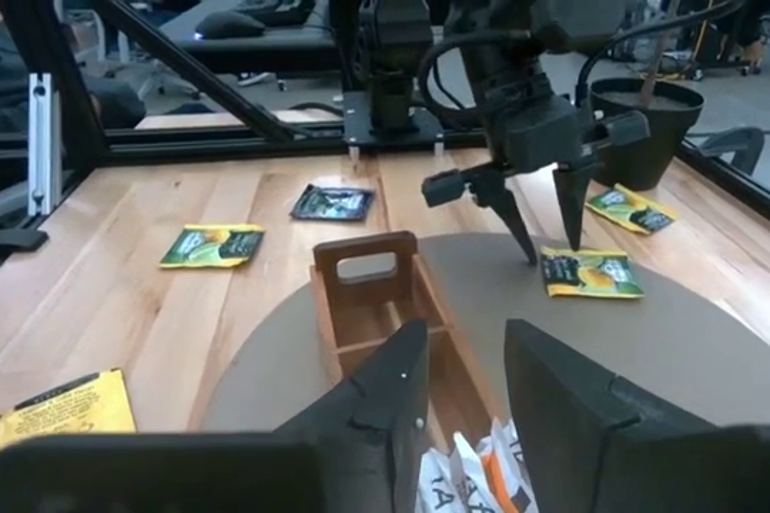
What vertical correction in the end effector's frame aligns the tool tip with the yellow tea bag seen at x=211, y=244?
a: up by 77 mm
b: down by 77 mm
b
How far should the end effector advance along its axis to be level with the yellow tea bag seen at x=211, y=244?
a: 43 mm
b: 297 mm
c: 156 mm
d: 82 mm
b
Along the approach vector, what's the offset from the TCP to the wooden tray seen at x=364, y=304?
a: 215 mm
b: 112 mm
a
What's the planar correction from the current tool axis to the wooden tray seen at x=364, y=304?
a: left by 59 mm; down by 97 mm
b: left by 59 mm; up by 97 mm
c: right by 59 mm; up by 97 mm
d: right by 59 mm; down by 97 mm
a
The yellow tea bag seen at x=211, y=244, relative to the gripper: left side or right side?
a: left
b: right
a
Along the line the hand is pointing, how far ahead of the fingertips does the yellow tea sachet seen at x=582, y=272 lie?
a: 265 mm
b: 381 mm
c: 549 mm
a
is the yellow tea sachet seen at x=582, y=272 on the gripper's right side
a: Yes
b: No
a
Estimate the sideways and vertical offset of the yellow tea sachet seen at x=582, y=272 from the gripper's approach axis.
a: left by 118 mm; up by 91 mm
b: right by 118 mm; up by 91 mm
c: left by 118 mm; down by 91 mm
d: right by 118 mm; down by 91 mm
d
